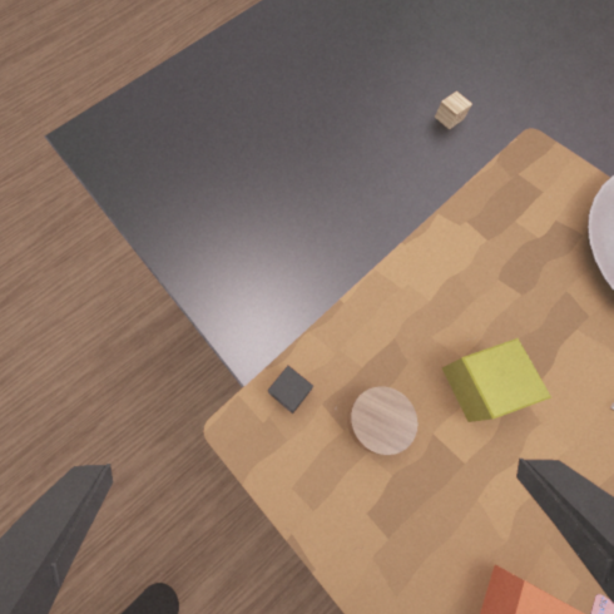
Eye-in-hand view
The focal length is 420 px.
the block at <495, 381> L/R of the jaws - Right.
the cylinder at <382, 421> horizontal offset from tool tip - Right 7.7 centimetres.
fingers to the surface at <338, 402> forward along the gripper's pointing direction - 23.4 centimetres.
